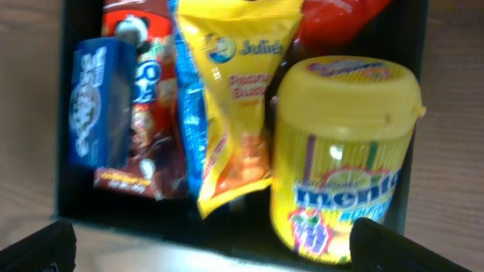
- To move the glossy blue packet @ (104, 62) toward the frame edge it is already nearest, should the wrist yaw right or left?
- Right
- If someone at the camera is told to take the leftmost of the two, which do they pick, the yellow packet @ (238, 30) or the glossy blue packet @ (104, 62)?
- The glossy blue packet
